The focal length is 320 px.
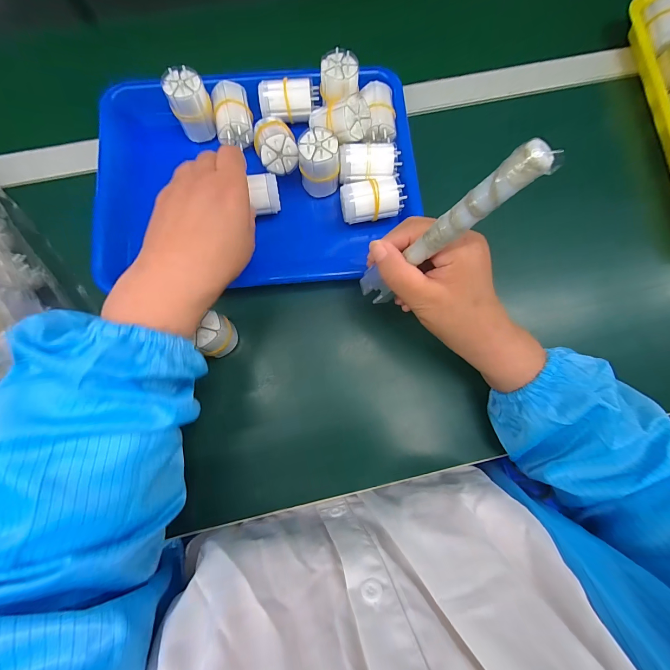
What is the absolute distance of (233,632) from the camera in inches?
6.30

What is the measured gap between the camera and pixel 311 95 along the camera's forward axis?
0.356m

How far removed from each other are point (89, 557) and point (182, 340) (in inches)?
5.24

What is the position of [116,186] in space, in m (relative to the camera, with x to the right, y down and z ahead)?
(-0.233, -0.158, 0.344)

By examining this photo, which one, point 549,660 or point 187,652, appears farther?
point 187,652

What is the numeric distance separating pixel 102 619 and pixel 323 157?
36.1cm

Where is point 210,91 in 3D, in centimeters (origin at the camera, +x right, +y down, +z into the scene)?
(-13.4, -26.0, 34.4)

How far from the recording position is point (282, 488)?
461 millimetres

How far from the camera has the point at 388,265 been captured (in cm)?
23.1

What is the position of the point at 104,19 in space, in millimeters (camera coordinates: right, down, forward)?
(-684, -934, 954)

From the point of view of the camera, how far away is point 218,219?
9.21 inches

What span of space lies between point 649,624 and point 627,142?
530 millimetres

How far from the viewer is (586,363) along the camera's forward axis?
25.8cm

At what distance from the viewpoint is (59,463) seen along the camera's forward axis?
18.4 centimetres

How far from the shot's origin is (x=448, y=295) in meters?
0.226

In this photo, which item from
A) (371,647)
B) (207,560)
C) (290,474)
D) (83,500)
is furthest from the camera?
(290,474)

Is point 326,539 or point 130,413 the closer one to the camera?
point 130,413

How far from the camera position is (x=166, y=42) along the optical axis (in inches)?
41.78

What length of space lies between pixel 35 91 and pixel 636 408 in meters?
1.519

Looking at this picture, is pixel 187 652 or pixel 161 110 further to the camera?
pixel 161 110

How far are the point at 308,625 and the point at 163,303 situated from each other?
8.00 inches

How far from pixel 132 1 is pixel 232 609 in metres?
1.495

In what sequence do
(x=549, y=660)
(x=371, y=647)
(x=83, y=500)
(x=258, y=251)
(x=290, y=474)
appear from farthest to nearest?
(x=290, y=474) → (x=258, y=251) → (x=83, y=500) → (x=371, y=647) → (x=549, y=660)
